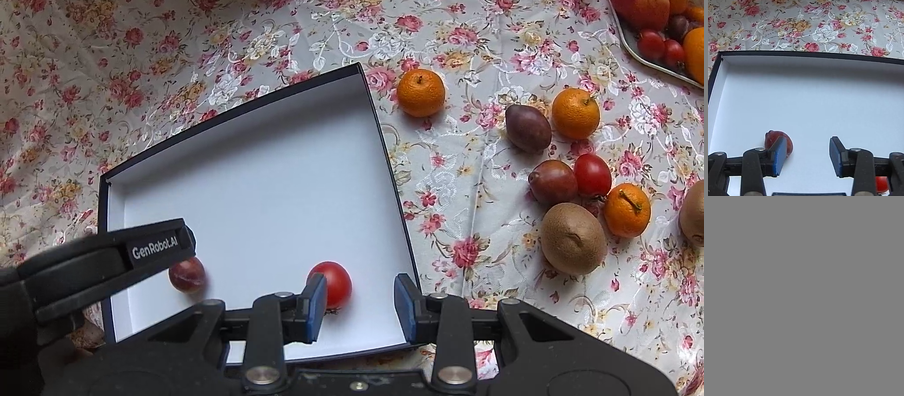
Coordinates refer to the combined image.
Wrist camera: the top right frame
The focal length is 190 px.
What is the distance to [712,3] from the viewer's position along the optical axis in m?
0.312

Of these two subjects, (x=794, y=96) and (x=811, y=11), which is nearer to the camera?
(x=794, y=96)

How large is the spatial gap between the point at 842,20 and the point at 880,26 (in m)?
0.071

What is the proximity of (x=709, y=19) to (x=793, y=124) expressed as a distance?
27.2cm

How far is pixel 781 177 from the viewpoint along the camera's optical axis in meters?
0.242

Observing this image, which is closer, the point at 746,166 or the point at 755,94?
the point at 746,166

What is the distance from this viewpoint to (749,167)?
7.9 centimetres

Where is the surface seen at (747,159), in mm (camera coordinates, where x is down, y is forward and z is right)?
(30, 87, -29)

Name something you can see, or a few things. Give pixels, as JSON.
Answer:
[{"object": "dark red plum", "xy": [774, 138]}]

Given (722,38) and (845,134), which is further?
(722,38)

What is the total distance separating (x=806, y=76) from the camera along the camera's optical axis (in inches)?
11.32

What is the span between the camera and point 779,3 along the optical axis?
35.2 centimetres

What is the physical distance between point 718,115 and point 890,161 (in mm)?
276

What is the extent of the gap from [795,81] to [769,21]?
0.521 ft

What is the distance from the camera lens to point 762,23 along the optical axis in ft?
1.166

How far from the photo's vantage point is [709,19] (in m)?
0.325

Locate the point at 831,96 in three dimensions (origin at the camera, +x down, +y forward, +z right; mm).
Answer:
(-2, 273, 37)

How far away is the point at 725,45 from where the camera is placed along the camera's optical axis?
34.4 centimetres
